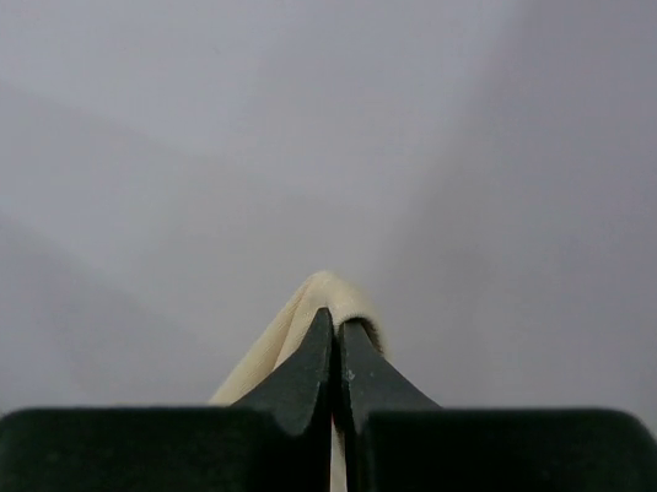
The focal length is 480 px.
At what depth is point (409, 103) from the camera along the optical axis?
1.582ft

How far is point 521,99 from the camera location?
45.9 cm

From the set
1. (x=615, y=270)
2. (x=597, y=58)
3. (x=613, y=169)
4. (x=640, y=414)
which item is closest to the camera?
(x=597, y=58)

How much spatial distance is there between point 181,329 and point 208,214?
21.2 cm

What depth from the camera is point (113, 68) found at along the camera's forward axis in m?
0.524

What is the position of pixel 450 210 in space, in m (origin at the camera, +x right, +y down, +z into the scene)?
(0.136, -0.040, 0.534)

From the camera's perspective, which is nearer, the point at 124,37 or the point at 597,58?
the point at 597,58

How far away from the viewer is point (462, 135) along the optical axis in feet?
1.602

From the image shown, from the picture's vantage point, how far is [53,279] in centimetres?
71.0

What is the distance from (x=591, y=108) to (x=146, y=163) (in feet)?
1.593

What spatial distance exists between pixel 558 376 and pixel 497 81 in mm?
401

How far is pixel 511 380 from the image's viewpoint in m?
0.646

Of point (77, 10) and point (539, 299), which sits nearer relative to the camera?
point (77, 10)

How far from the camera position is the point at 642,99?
0.437m

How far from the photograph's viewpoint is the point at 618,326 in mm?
570

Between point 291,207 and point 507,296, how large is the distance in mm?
283

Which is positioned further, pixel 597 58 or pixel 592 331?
pixel 592 331

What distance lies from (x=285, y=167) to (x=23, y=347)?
0.592 m

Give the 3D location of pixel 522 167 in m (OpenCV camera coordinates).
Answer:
(0.202, -0.082, 0.493)

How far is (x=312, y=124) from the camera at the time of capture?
0.514 m

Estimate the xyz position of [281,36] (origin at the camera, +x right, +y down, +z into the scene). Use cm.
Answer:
(-4.5, -20.5, 47.2)

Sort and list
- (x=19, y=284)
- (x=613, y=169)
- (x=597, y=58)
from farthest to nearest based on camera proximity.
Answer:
(x=19, y=284)
(x=613, y=169)
(x=597, y=58)

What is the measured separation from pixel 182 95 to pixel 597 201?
1.502 feet
